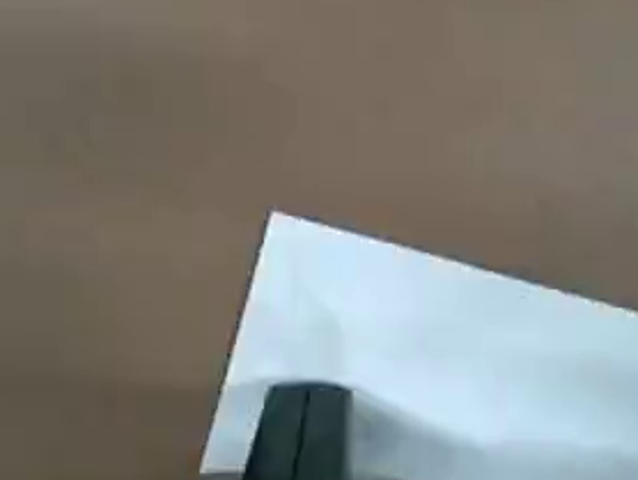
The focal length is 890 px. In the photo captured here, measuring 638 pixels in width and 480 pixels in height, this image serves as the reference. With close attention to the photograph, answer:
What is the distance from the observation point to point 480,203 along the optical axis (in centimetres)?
15.7

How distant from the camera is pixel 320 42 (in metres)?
0.155

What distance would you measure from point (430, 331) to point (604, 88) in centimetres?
5.3

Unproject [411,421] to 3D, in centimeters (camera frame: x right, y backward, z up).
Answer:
(1.7, -16.2, -3.2)

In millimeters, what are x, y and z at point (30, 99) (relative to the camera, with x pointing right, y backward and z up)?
(-50, -157, 25)

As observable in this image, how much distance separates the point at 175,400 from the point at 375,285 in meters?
0.041

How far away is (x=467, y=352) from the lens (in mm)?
160

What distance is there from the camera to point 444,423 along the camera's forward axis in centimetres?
16.2

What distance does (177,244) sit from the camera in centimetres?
15.9

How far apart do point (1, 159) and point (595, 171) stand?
0.344 feet

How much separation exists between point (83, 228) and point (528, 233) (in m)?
0.079

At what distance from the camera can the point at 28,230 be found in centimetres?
15.9

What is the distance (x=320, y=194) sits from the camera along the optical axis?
0.517 ft

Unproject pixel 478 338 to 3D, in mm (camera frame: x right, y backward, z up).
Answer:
(28, -160, -17)

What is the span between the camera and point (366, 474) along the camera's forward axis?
16.3cm

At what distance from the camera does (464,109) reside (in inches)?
6.12

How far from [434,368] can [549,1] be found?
0.068 meters

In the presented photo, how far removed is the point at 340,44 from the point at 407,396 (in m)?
0.063
